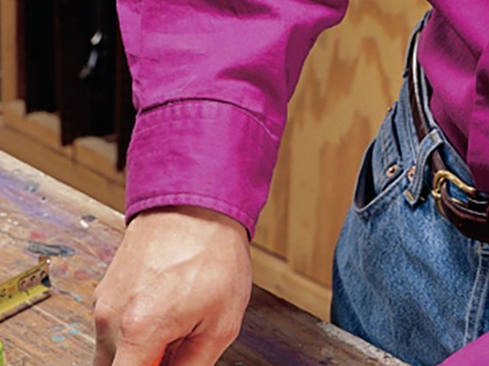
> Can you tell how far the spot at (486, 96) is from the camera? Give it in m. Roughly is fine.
The camera is 1.14 meters from the spot at (486, 96).
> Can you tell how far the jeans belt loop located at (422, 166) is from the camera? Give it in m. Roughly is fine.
The camera is 1.24 meters from the jeans belt loop located at (422, 166).
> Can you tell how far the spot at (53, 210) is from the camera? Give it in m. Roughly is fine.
The camera is 1.40 meters from the spot at (53, 210).
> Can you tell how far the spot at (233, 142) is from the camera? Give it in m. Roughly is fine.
The camera is 1.12 meters from the spot at (233, 142).
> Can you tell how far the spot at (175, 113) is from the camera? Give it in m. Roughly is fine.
The camera is 1.12 meters from the spot at (175, 113).
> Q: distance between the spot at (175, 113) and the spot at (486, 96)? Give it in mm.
Roughly 182 millimeters.
